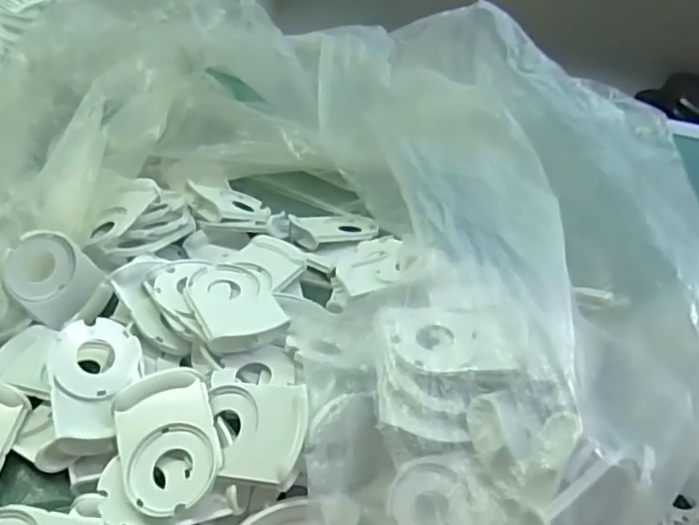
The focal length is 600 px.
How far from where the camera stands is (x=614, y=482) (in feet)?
1.122

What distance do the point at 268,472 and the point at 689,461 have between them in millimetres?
247

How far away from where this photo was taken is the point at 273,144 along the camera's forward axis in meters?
0.583

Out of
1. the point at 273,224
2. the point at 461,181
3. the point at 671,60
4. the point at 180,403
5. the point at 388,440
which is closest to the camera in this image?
the point at 388,440

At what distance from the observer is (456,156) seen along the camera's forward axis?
480 millimetres

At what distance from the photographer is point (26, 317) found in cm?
42.9

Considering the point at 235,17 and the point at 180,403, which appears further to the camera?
the point at 235,17

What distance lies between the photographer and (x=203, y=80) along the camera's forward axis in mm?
615

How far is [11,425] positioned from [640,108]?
75.1 cm

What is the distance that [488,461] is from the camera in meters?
0.328

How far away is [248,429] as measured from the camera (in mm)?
350

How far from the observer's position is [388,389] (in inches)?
13.61

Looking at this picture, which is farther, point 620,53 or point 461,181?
point 620,53

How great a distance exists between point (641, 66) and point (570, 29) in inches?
11.07

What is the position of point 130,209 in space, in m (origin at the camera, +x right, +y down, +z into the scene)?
(-0.185, -0.045, 0.500)

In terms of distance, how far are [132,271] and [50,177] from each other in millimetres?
113

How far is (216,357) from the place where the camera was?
0.398 metres

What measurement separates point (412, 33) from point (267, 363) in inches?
20.98

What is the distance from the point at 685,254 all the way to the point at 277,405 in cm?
31.2

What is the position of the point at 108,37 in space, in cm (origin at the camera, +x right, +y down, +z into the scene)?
(-21.8, -20.3, 53.2)

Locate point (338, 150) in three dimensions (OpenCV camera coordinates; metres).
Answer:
(-0.011, -0.107, 0.570)

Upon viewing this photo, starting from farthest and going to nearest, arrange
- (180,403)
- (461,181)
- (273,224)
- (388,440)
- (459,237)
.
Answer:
(273,224) → (461,181) → (459,237) → (180,403) → (388,440)

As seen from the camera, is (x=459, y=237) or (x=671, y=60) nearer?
(x=459, y=237)
